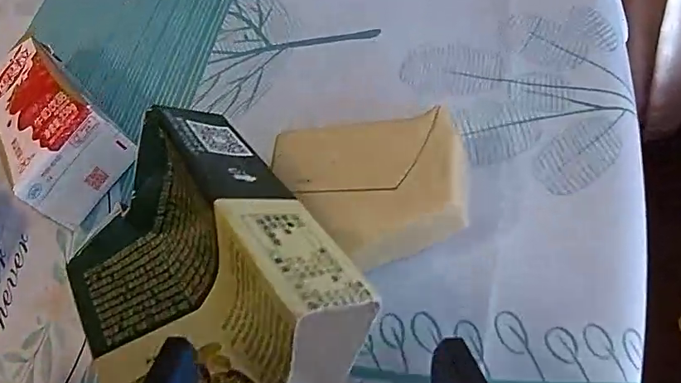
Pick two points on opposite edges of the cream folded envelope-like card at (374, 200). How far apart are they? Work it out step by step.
Physical size ≈ 4.2 cm
Edge pixels: (362, 122), (384, 263)
Size in the image = sqrt((384 - 362)^2 + (263 - 122)^2) = 143 px
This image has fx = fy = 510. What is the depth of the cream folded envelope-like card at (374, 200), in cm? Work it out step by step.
Distance from the camera = focal length * physical size / size in the image = 510 * 4.2 / 143 = 15.0 cm
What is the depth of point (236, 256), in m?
0.12
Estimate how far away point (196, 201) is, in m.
0.14
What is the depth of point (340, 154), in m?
0.15
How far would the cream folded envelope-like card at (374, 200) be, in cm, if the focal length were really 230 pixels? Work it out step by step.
Distance from the camera = focal length * physical size / size in the image = 230 * 4.2 / 143 = 6.8 cm
